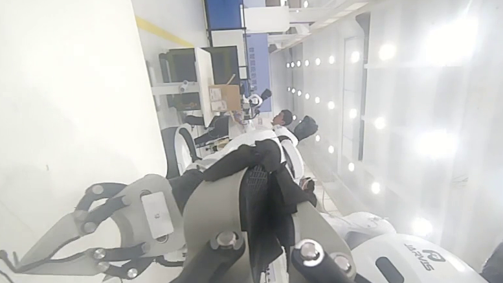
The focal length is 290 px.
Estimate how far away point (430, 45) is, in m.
4.680
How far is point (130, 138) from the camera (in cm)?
64.0
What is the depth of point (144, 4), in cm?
264.7
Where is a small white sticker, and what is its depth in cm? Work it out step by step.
Location: (154, 204)
Opposite edges: (151, 194), (163, 235)
Apparent span = √((163 − 151)² + (235 − 194)²) = 43 px
True span ≈ 3.7 cm
Depth = focal length × true span ÷ apparent span = 290 × 3.7 ÷ 43 = 25.0 cm
